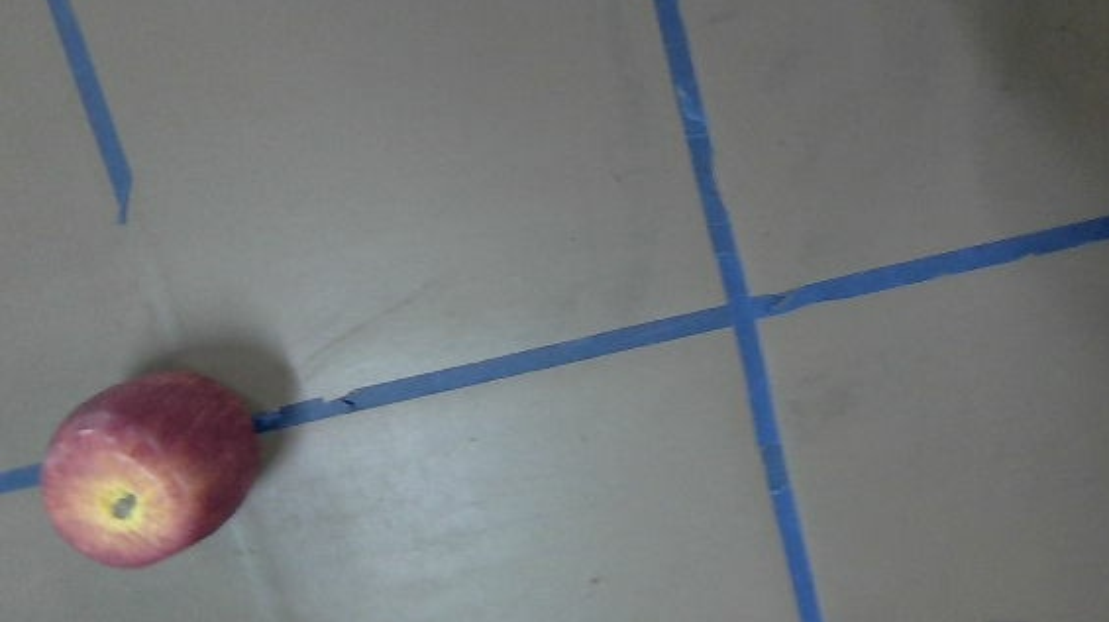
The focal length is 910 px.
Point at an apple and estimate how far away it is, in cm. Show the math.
Pixel: (150, 466)
Edges: (117, 384), (183, 548)
Size in the image = √((183 - 117)² + (548 - 384)²) = 177 px
Physical size ≈ 7.1 cm
Depth = focal length × physical size / size in the image = 910 × 7.1 / 177 = 36.5 cm
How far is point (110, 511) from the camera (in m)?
0.354
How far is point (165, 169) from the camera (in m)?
0.384
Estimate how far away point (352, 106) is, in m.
0.375
